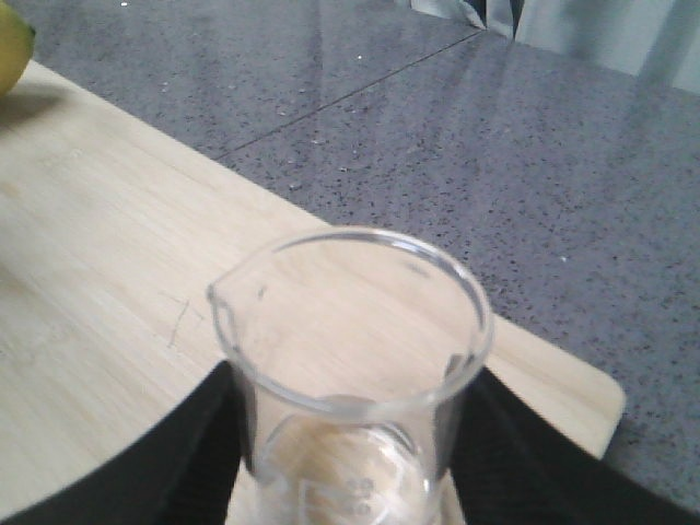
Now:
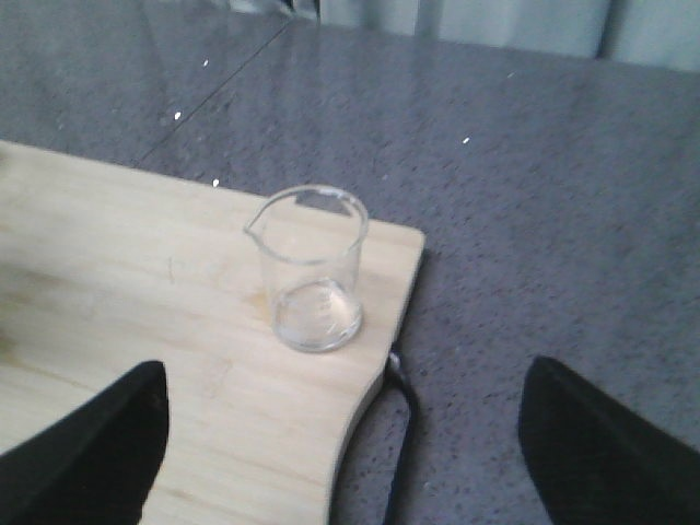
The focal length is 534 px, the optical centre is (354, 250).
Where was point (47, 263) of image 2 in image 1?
[25, 257]
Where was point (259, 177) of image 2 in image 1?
[373, 210]
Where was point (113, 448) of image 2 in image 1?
on the gripper
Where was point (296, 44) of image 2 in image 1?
[477, 58]
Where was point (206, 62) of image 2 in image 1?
[360, 57]
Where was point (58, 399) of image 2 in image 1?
out of view
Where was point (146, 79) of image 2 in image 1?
[284, 60]
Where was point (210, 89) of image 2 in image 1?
[354, 86]
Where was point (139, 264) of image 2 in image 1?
[141, 298]
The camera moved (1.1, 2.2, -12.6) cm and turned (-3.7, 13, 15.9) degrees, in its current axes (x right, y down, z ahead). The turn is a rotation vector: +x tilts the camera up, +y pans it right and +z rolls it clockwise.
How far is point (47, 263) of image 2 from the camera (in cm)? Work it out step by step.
Match in image 1: (25, 257)
Lens distortion: small
With the camera's turn undone = (25, 257) rotated by (3.7, -13, -15.9) degrees = (-156, 346)
Shift in x = -156 - 47 = -203 px
Pixels from centre = -156 - 354 = -510 px
Depth = (focal length * move right - pixels from centre * move ahead) / shift = (534 * 1.1 - (-510) * (-12.6)) / (-203) = (587.4 - 6426) / (-203) = -5838.6 / (-203) = 28.8 cm
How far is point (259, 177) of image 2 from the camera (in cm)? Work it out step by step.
Match in image 1: (373, 210)
Lens distortion: small
With the camera's turn undone = (373, 210) rotated by (3.7, -13, -15.9) degrees = (235, 188)
Shift in x = 235 - 259 = -24 px
Pixels from centre = 235 - 354 = -119 px
Depth = (focal length * move right - pixels from centre * move ahead) / shift = (534 * 1.1 - (-119) * (-12.6)) / (-24) = (587.4 - 1499.4) / (-24) = -912 / (-24) = 38.0 cm
